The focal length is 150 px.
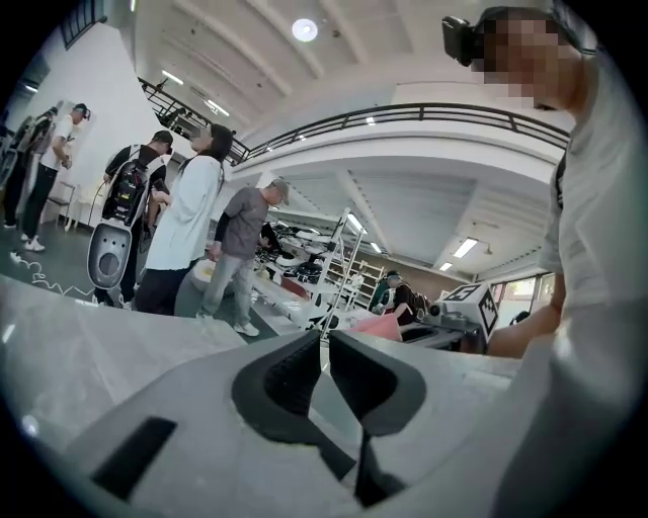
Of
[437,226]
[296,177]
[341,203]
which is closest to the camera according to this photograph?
[437,226]

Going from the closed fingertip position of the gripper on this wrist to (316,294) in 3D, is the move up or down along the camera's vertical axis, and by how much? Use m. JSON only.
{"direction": "down", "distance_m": 0.412}

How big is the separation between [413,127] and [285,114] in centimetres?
502.3

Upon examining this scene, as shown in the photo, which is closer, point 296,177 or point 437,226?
point 437,226

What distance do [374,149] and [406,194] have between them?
1.309 metres

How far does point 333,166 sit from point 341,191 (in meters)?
1.335

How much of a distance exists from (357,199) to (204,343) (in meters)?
3.317

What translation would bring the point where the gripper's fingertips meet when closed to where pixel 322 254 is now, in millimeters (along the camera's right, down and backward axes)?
(-28, -58, -1639)

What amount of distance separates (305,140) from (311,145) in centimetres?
25.5

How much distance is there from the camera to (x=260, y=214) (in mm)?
1335

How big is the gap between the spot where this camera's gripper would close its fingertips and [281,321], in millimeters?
2614

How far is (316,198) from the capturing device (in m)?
4.358

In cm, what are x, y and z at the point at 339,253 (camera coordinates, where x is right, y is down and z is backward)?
(20.1, -1.8, -196.8)

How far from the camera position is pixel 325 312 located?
2.210m

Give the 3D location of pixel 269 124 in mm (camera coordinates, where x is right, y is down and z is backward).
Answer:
(-2105, -5047, -4666)

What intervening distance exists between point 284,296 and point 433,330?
2.311m

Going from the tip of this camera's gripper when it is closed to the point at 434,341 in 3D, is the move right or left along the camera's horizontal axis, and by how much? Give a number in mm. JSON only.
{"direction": "right", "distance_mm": 120}

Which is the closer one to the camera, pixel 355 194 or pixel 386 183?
pixel 386 183

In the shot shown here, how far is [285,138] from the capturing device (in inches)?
139.75

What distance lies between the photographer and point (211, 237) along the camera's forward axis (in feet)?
16.667

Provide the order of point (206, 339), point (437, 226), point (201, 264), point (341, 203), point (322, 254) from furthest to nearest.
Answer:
point (341, 203), point (437, 226), point (201, 264), point (322, 254), point (206, 339)

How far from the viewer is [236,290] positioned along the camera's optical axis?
1497 millimetres

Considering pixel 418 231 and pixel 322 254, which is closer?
pixel 322 254

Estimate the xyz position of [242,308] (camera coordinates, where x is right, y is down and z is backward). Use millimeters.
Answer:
(-901, 589, -1516)

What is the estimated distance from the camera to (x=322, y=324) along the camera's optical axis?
2.219 meters

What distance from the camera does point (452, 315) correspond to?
171 mm

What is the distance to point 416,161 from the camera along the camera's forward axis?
4.474 feet
